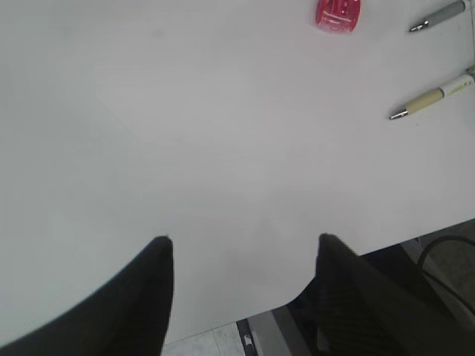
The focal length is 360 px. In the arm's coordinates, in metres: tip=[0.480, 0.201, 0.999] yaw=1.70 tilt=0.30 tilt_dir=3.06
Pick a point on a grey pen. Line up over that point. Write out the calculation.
Grey pen: at (433, 18)
Going straight down, the gripper lands at: (225, 179)
Gap right in the picture ≈ 0.194 m
Gap up in the picture ≈ 0.154 m
Picture right, in the arm's axes = (cos(yaw), sin(yaw)) = (cos(1.70), sin(1.70)) = (-0.129, 0.992)
Picture up, in the arm's axes = (-sin(yaw), cos(yaw)) = (-0.992, -0.129)
Move = gap right · picture right + gap up · picture up = 0.194 · (-0.129, 0.992) + 0.154 · (-0.992, -0.129) = (-0.178, 0.173) m
Target = tip + move = (0.480, 0.201) + (-0.178, 0.173) = (0.302, 0.374) m
Length of the move = √((-0.178)² + 0.173²) = 0.248 m
Already lined up (within 0.02 m)? 0.248 ≥ 0.02, so no
